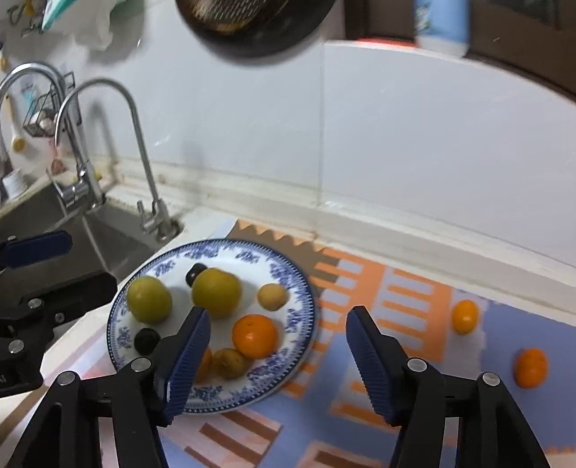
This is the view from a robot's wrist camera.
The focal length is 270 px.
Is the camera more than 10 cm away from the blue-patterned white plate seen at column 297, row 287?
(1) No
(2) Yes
2
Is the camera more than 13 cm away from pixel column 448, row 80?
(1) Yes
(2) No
1
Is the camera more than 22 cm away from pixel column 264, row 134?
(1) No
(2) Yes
2
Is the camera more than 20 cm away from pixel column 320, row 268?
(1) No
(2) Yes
2
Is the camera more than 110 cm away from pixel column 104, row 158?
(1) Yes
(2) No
2
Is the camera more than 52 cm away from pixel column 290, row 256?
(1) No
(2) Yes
1
